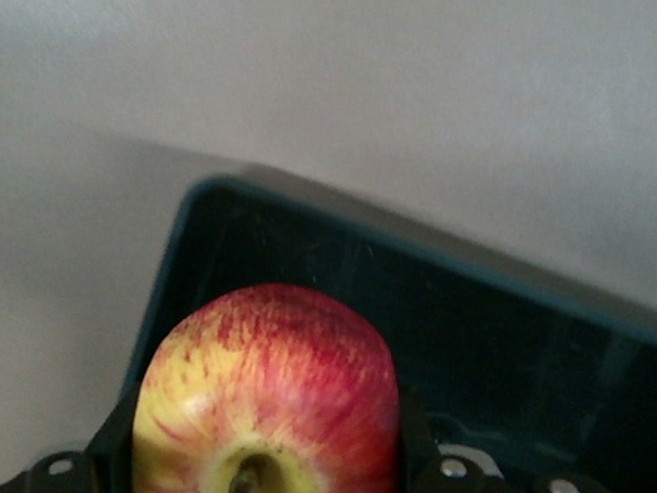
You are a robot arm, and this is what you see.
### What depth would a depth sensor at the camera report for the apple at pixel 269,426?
Around 0.122m

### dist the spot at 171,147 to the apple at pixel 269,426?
Around 0.197m

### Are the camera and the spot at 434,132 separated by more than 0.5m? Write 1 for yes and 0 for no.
0

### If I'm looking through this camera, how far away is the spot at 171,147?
Around 0.285m

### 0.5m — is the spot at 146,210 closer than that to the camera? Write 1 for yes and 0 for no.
1

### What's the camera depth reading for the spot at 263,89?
Around 0.278m

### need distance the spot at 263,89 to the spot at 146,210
Around 0.087m

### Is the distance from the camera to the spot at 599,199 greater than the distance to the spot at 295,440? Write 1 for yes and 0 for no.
1

